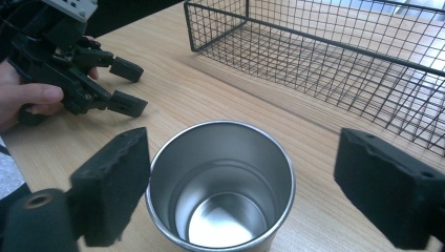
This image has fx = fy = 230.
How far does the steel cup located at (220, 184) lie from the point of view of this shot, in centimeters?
18.4 cm.
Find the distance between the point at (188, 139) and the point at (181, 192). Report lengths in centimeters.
4.3 cm.
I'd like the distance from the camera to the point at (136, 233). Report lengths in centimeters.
18.4 cm.
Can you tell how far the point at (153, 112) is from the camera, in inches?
11.3 in.
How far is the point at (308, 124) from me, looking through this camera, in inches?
9.9 in.
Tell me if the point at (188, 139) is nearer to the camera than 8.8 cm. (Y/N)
N.
